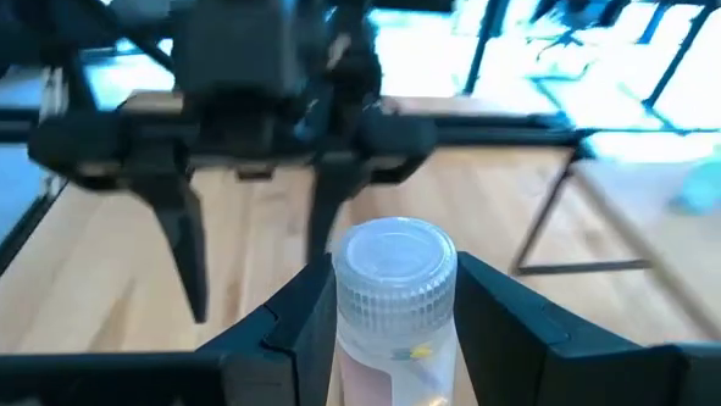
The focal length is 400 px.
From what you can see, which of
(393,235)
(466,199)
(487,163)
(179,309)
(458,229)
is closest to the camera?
(393,235)

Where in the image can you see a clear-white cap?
[393, 271]

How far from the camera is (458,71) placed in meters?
2.88

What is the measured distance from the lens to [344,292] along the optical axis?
0.10 m

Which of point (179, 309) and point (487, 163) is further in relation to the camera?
point (487, 163)

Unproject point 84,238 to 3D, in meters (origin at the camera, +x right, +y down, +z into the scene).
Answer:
(-0.293, 0.038, 0.417)

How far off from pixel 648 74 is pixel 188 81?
374.7cm

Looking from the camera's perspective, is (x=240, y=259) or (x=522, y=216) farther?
(x=522, y=216)

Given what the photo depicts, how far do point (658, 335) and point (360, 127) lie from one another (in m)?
0.38

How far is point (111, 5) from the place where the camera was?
44.4 cm

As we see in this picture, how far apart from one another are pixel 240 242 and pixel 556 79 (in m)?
3.34

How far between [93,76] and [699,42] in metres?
3.56

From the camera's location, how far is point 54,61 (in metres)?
0.46

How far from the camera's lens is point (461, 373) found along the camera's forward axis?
13.35 inches

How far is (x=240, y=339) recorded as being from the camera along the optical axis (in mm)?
62

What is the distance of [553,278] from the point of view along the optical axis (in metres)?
0.43

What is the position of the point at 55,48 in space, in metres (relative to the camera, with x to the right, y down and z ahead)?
(-0.353, -0.179, 0.451)

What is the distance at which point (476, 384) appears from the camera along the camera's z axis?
0.08m
